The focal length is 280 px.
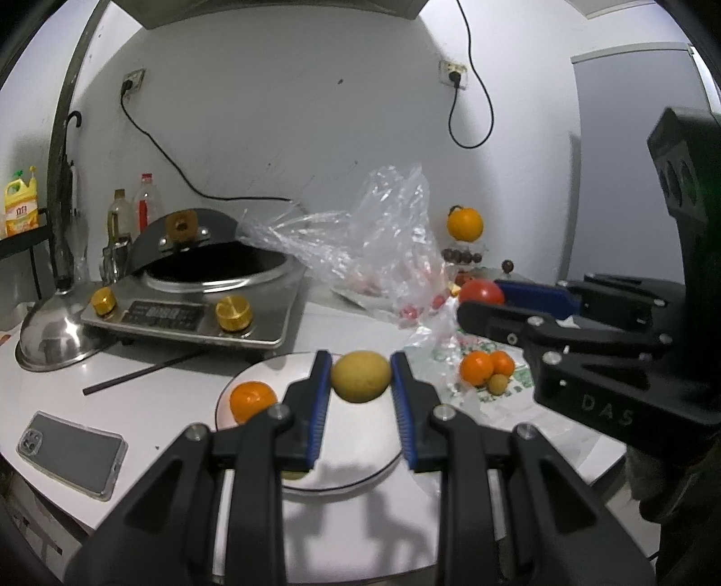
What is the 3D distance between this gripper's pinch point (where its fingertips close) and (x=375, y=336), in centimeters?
30.1

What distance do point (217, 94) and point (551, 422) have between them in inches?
38.27

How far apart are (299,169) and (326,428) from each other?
2.065 ft

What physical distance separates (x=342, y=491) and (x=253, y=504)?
14.3 cm

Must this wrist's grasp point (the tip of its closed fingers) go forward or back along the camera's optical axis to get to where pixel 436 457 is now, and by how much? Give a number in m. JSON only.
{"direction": "back", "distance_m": 0.066}

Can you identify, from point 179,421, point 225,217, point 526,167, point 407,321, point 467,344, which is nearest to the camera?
point 179,421

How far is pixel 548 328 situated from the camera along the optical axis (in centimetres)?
8.9

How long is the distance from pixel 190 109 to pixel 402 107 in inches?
23.62

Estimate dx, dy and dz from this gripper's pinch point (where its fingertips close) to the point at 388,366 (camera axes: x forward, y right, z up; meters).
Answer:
(-0.019, 0.013, 0.003)

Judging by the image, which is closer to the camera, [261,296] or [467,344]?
[261,296]

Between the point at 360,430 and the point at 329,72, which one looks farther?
the point at 329,72

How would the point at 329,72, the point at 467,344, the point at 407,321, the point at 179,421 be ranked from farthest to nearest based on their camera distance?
1. the point at 329,72
2. the point at 407,321
3. the point at 467,344
4. the point at 179,421

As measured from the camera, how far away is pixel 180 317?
27.8 cm

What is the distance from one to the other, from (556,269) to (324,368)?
1.141 m

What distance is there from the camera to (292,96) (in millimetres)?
586

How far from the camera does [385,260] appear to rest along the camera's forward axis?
0.459m

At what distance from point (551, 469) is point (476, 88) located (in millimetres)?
959

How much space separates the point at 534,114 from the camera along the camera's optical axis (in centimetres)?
68.1

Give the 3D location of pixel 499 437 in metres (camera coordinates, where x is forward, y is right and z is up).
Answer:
(0.068, 0.043, -0.045)

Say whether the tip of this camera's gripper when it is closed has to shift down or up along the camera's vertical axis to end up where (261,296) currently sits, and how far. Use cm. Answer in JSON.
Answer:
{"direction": "up", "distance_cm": 2.8}

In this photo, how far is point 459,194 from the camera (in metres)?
0.747

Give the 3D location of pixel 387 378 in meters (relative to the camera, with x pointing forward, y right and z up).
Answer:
(0.108, 0.012, -0.036)

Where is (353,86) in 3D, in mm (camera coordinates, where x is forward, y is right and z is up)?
(600, -15, 554)

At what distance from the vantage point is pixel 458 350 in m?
0.370

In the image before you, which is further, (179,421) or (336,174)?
(336,174)

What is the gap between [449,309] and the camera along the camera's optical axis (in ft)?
1.297

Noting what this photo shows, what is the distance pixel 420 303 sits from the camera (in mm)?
469
